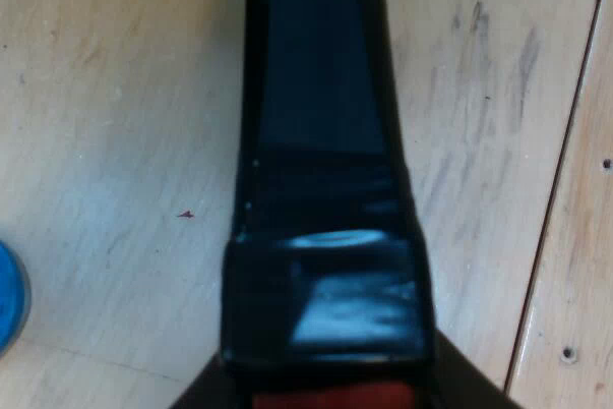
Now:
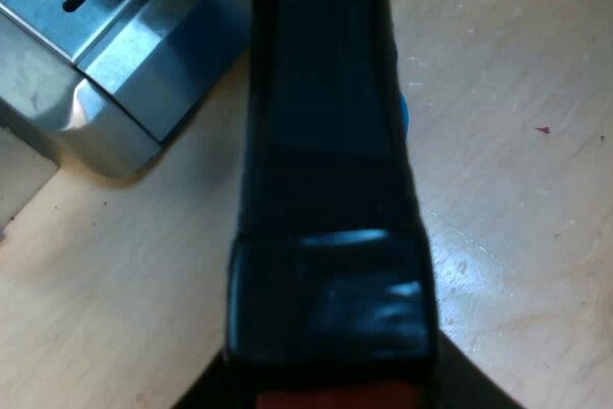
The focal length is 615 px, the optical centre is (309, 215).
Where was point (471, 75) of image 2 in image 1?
[87, 183]
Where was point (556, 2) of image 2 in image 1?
[157, 66]
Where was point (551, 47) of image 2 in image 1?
[167, 118]
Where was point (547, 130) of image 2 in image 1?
[189, 214]
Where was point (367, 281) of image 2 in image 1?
moved
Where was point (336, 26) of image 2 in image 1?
moved
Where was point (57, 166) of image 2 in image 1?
out of view
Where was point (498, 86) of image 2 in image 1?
[122, 184]
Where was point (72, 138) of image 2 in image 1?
out of view
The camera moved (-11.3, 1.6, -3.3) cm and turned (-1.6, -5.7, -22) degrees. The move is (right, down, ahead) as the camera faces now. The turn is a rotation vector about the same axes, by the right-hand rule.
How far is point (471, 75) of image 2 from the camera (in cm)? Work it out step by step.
Same point in image 1: (87, 183)
Lens distortion: small
Corrected for the turn = (87, 183) rotated by (1.6, 5.7, 22) degrees = (182, 100)
Disparity in x = 182 - 471 = -289 px
Pixels from centre = 182 - 309 = -127 px
Depth = (focal length * move right - pixels from centre * move ahead) / disparity = (615 * (-11.3) - (-127) * (-3.3)) / (-289) = (-6949.5 - 419.1) / (-289) = -7368.6 / (-289) = 25.5 cm
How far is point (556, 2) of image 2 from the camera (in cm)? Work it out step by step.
Same point in image 1: (157, 66)
Lens distortion: small
Corrected for the turn = (157, 66) rotated by (1.6, 5.7, 22) degrees = (287, 16)
Disparity in x = 287 - 556 = -269 px
Pixels from centre = 287 - 309 = -22 px
Depth = (focal length * move right - pixels from centre * move ahead) / disparity = (615 * (-11.3) - (-22) * (-3.3)) / (-269) = (-6949.5 - 72.6) / (-269) = -7022.1 / (-269) = 26.1 cm
